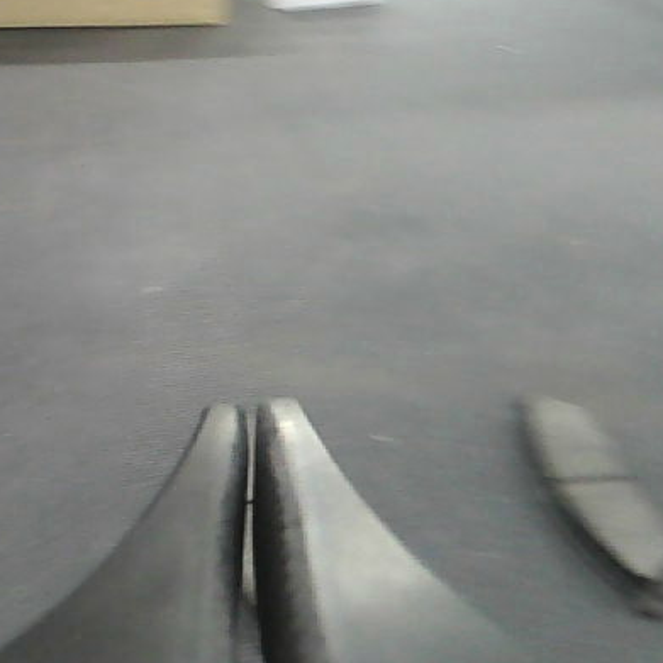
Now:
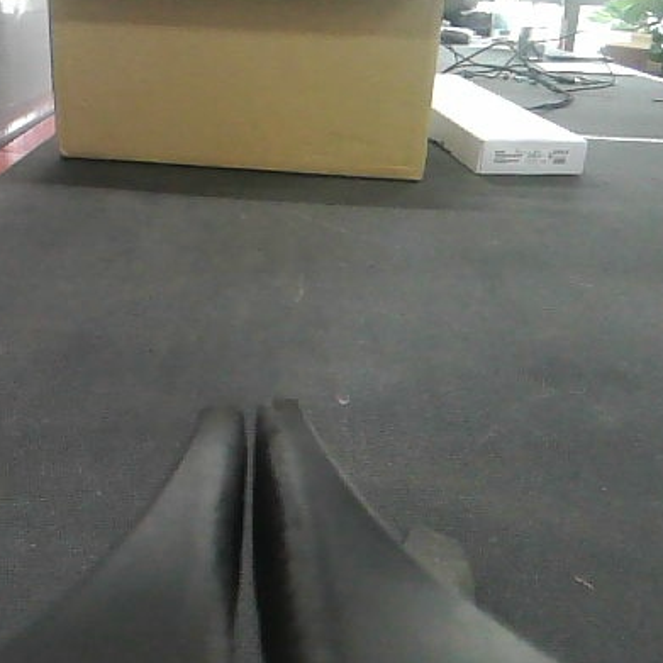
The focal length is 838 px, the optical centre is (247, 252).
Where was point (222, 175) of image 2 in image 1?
[8, 36]
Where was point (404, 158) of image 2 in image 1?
[197, 1]
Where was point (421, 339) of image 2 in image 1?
[227, 208]
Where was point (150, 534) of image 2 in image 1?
on the gripper
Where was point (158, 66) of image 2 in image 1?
out of view
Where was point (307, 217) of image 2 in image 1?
[105, 80]
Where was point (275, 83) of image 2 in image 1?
out of view
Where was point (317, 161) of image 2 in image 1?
[111, 12]
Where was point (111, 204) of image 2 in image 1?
out of view
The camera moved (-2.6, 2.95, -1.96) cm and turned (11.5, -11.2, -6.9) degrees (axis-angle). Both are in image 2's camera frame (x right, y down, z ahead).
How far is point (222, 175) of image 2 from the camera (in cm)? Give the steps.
Same point in image 1: (8, 36)
Lens distortion: small
Without the rotation = (8, 36) rotated by (-11.5, 11.2, 6.9) degrees = (199, 197)
Shift in x = 199 - 222 = -23 px
Pixels from centre = 199 - 247 = -48 px
Depth = (focal length × move right - pixels from centre × move ahead) / shift = (838 × (-2.6) - (-48) × (-1.96)) / (-23) = (-2178.8 - 94.08) / (-23) = -2272.88 / (-23) = 98.8 cm
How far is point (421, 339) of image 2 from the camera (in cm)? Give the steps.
Same point in image 1: (227, 208)
Lens distortion: small
Without the rotation = (227, 208) rotated by (-11.5, 11.2, 6.9) degrees = (388, 386)
Shift in y = 386 - 339 = 47 px
Pixels from centre = 386 - 252 = 134 px
Depth = (focal length × move down - pixels from centre × move ahead) / shift = (838 × 2.95 - 134 × (-1.96)) / 47 = (2472.1 - (-262.64)) / 47 = 2734.74 / 47 = 58.2 cm
